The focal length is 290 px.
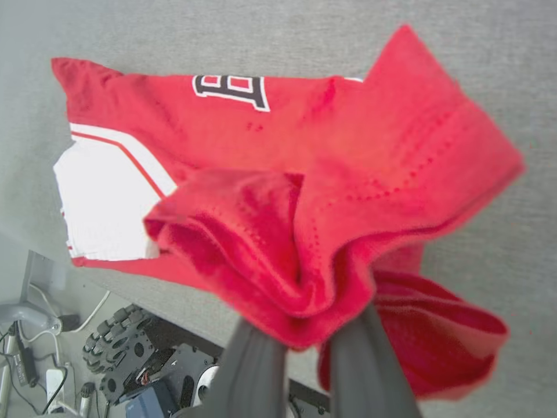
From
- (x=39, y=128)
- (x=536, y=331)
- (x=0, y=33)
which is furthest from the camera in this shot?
(x=0, y=33)

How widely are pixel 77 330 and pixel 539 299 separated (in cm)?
102.1

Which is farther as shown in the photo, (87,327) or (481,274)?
(87,327)

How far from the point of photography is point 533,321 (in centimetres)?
12.9

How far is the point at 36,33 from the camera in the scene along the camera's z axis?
1.273 feet

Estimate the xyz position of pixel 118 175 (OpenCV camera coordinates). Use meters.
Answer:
(-0.131, -0.028, 0.245)

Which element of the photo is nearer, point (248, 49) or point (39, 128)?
point (248, 49)

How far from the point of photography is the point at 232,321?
219mm

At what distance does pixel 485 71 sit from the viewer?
0.142m

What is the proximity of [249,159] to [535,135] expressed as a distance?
16.5 cm

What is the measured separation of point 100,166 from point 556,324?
1.082ft

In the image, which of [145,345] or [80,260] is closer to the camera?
[80,260]

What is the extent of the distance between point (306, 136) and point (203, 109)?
8.7cm

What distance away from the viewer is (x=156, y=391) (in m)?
0.486

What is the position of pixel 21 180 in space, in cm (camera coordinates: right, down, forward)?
(-30.6, -3.4, 35.7)

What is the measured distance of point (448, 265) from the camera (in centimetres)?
14.7

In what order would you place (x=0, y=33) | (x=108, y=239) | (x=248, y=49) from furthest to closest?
1. (x=0, y=33)
2. (x=108, y=239)
3. (x=248, y=49)

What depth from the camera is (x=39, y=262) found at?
3.049 ft

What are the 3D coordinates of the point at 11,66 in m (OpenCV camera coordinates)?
(-0.372, -0.198, 0.410)

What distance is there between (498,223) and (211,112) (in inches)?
7.71

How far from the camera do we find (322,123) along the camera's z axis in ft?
0.566

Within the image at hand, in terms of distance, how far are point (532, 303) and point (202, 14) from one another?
1.008 ft

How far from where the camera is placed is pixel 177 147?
22.6 centimetres
